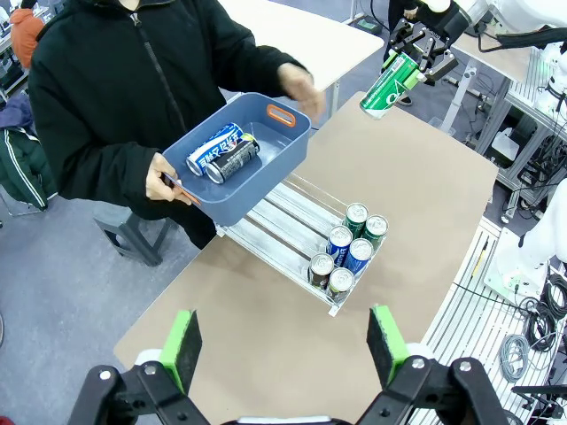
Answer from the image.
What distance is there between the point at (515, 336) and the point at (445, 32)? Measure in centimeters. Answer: The 3D distance between the point at (515, 336) and the point at (445, 32) comes to 90.1 centimeters.
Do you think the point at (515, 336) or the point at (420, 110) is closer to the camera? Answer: In the depth comparison of the point at (515, 336) and the point at (420, 110), the closer one is the point at (515, 336).
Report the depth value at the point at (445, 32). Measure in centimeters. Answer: The z-distance from the camera to the point at (445, 32) is 41.7 centimeters.
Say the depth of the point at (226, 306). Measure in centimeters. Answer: The point at (226, 306) is at a depth of 75.6 centimeters.
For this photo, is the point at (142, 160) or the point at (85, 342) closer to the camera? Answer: When the point at (142, 160) and the point at (85, 342) are compared by distance to the camera, the closer is the point at (142, 160).
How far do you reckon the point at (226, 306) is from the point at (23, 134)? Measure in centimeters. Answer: The point at (226, 306) and the point at (23, 134) sit about 186.4 centimeters from each other.
